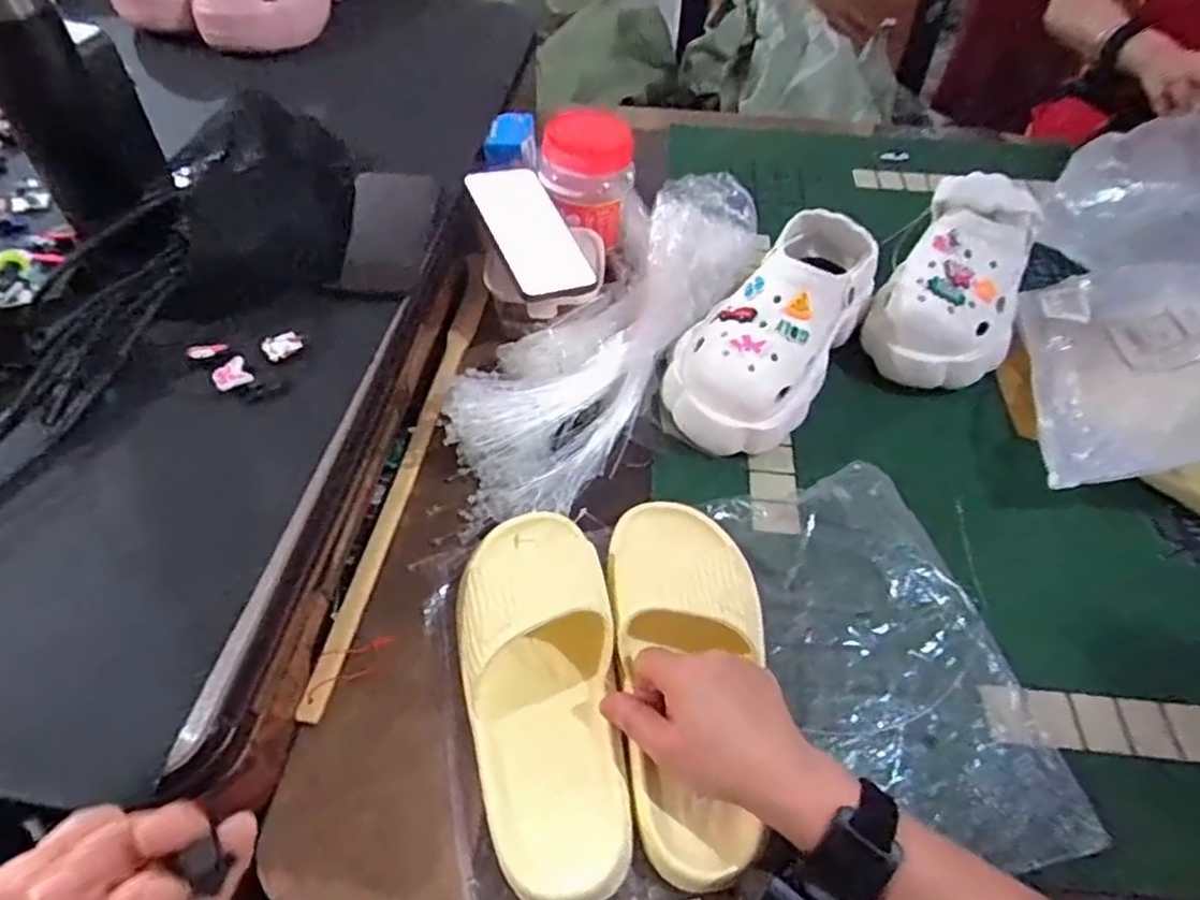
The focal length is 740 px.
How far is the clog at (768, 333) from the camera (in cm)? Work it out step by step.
Opposite edges: (873, 237), (686, 438)
True span across the line of sight ≈ 24.6 cm
Span in the image = sqrt((873 - 686)^2 + (438 - 237)^2) = 275 px
Depth = focal length * true span / span in the image = 740 * 24.6 / 275 = 66.2 cm
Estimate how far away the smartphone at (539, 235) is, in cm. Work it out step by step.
Opposite edges: (498, 170), (563, 297)
True span across the line of sight ≈ 13.4 cm
Span in the image = sqrt((563 - 498)^2 + (297 - 170)^2) = 143 px
Depth = focal length * true span / span in the image = 740 * 13.4 / 143 = 69.3 cm
